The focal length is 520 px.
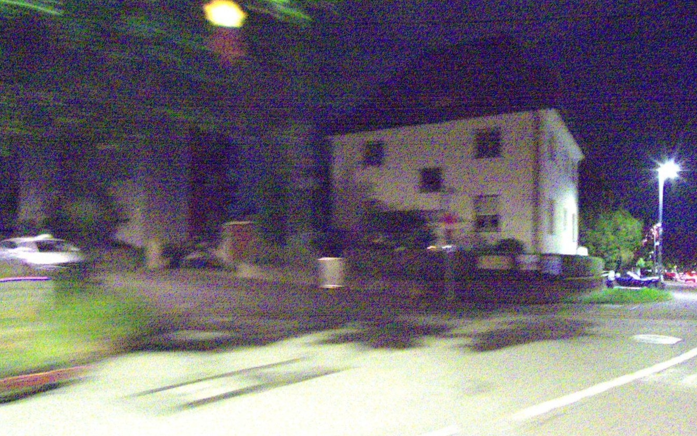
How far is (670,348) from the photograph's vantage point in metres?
8.85

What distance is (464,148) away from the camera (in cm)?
2211

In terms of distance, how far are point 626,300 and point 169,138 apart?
95.0 ft

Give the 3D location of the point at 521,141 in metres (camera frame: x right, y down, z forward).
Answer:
(6.84, -2.87, 20.96)

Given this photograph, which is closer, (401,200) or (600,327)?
(600,327)

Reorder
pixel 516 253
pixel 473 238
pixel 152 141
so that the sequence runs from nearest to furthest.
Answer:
pixel 516 253 < pixel 473 238 < pixel 152 141

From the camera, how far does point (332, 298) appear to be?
16097 mm

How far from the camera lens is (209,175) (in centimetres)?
3794

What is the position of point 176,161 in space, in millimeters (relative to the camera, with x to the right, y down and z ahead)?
(-11896, -3769, 35928)

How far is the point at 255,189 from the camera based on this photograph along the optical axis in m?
22.6

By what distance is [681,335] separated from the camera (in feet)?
34.3

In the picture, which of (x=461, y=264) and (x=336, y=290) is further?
(x=336, y=290)

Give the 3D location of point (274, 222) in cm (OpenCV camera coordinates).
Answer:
(-326, 21, 2264)

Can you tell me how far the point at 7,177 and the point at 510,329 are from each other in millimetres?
50621

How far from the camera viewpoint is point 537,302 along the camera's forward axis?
56.5 feet

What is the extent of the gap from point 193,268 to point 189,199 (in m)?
9.95

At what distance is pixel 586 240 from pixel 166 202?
2766cm

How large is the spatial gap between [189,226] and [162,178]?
3650mm

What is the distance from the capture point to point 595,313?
14370mm

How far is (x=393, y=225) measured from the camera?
19576mm

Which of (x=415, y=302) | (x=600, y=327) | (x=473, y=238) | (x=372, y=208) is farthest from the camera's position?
(x=372, y=208)

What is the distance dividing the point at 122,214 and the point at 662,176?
105 ft
